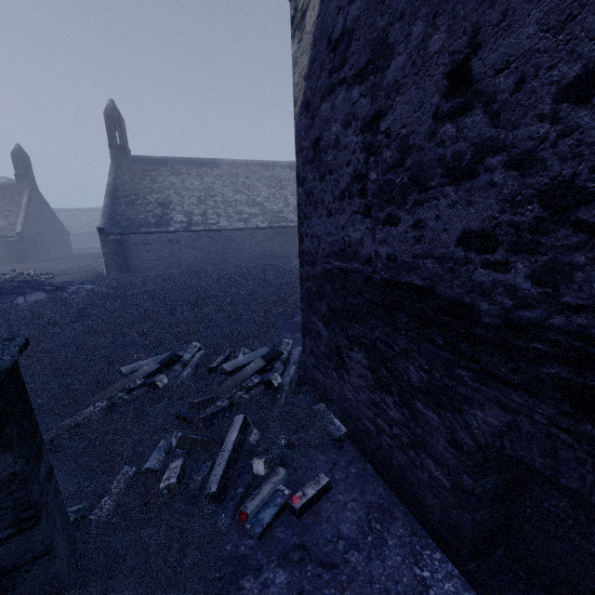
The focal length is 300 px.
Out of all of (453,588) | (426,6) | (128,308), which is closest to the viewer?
(426,6)

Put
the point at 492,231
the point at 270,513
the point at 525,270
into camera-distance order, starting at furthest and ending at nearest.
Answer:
the point at 270,513
the point at 492,231
the point at 525,270

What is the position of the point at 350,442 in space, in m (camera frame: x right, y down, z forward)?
(0.74, 2.01, 4.12)

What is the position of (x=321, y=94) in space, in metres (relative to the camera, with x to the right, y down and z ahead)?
(0.29, -2.51, 3.68)

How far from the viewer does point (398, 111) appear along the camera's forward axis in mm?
2455

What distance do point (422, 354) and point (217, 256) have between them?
22030 mm

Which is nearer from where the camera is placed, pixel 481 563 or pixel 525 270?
pixel 525 270

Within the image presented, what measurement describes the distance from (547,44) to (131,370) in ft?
21.2

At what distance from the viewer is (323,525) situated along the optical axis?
3.00 meters

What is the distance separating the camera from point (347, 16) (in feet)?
9.77

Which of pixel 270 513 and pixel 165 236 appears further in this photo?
pixel 165 236

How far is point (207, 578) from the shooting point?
2330mm

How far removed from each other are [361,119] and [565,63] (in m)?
1.80

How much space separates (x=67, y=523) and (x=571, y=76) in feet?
14.7

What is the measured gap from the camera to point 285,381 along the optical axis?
16.8 feet

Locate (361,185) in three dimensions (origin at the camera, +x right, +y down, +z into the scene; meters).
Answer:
(0.66, -1.16, 3.09)

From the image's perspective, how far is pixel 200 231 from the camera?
22094 mm

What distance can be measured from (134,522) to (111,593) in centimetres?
55

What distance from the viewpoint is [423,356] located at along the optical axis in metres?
2.57

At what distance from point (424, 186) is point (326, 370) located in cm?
304

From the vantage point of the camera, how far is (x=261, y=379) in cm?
469

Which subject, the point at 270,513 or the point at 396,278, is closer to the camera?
the point at 396,278

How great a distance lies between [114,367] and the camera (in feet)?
19.7
